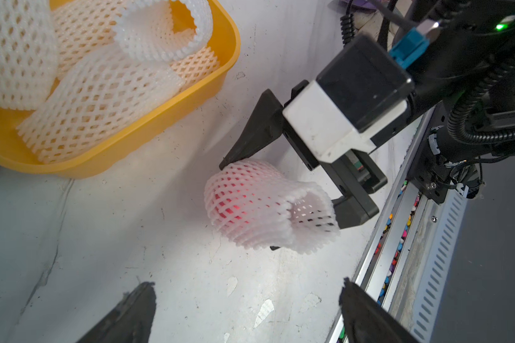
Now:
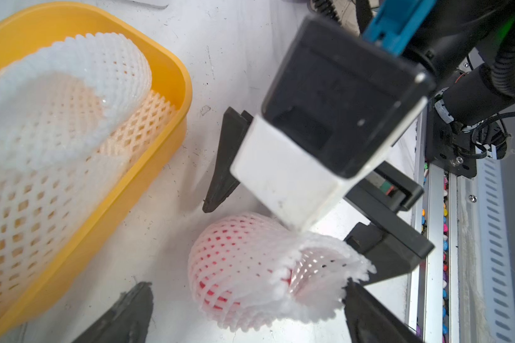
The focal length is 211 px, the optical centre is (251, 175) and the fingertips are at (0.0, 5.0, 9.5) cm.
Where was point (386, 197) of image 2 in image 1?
[356, 171]
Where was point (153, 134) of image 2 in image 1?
[199, 77]
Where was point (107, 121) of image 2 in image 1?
[194, 43]
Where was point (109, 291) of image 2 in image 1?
[136, 182]
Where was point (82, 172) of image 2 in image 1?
[158, 76]
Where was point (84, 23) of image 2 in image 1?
out of view
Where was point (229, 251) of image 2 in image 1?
[247, 180]
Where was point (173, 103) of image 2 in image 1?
[219, 59]
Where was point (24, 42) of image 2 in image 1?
out of view
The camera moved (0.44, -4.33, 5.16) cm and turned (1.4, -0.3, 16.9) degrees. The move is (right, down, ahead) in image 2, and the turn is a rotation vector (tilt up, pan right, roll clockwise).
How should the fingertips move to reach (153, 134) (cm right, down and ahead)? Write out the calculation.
In image 1: (199, 77)
Lens distortion: small, but non-square pixels can throw off triangulation
Depth by eye ≈ 19.3 cm
Right of the camera ≈ -8.9 cm
Down from the camera ≈ -3.5 cm
From the fingertips = (right, down, depth) - fingertips = (-8.9, -3.5, 19.3) - (0.0, 5.0, 9.5) = (-8.9, -8.5, 9.8) cm
If I closed now, would that point be between the fingertips? no
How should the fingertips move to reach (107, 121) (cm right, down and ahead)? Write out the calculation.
In image 1: (194, 43)
Lens distortion: small
Without the rotation = (194, 43) rotated by (-1.4, 0.3, -16.9) degrees = (161, 72)
Parallax in x = 161 - 107 = 54 px
Pixels from centre = 161 - 251 = -90 px
Depth = (focal length · move right - pixels from centre · move ahead) / parallax = (211 · 0.44 - (-90) · 5.16) / 54 = (92.84 - (-464.4)) / 54 = 557.24 / 54 = 10.3 cm
Right of the camera = (x - centre x) · depth / focal length = (107 - 251) · 10.3 / 211 = -7.0 cm
Down from the camera = (y - centre y) · depth / focal length = (121 - 175) · 10.3 / 211 = -2.6 cm
From the fingertips = (right, down, depth) - fingertips = (-7.0, -2.6, 10.3) - (0.0, 5.0, 9.5) = (-7.0, -7.6, 0.8) cm
If I closed now, would that point be between the fingertips? no
